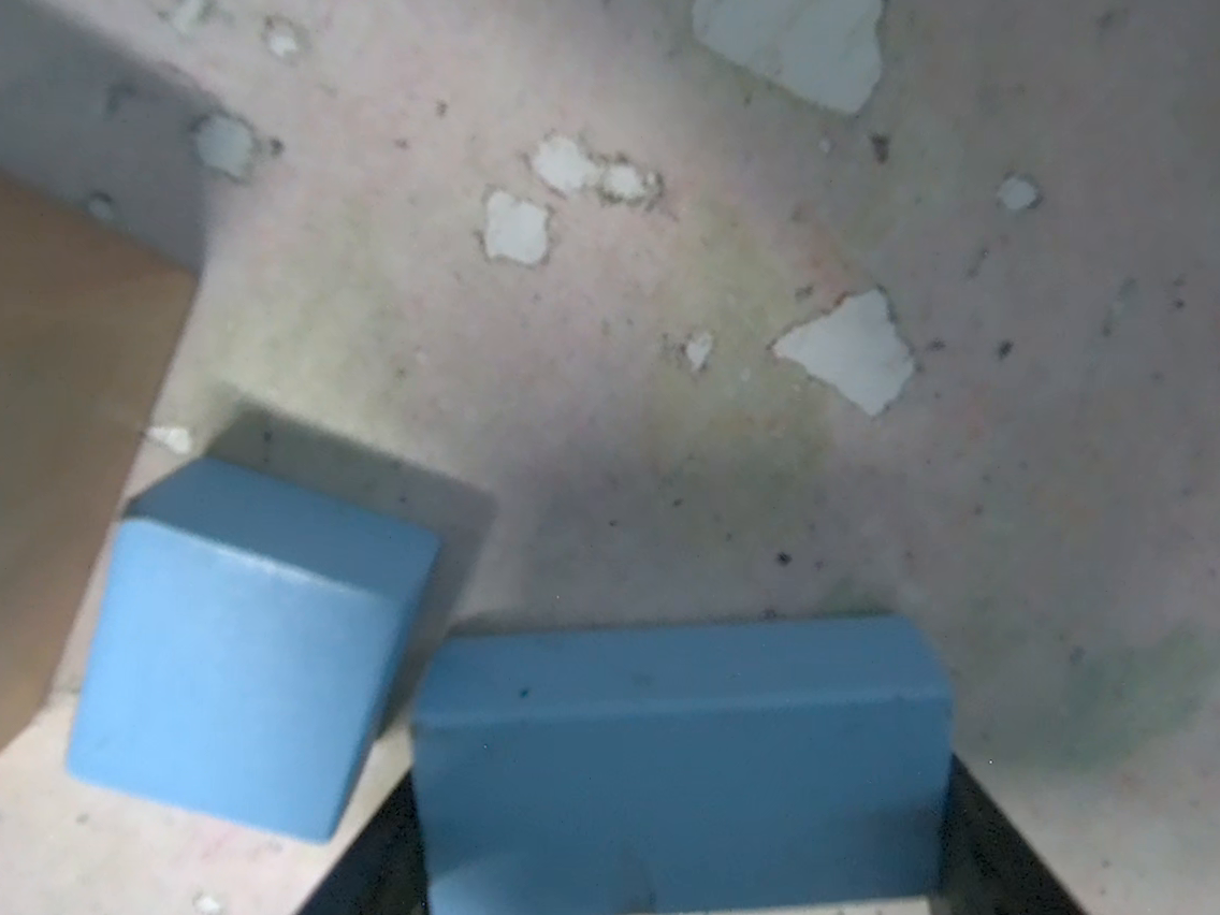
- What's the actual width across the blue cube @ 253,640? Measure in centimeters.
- 3.0 cm
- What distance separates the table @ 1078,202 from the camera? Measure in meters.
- 0.086 m
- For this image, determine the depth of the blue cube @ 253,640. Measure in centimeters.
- 7.5 cm
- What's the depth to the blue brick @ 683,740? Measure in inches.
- 3.2 in
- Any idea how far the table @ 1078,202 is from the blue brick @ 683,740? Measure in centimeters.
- 7.4 cm
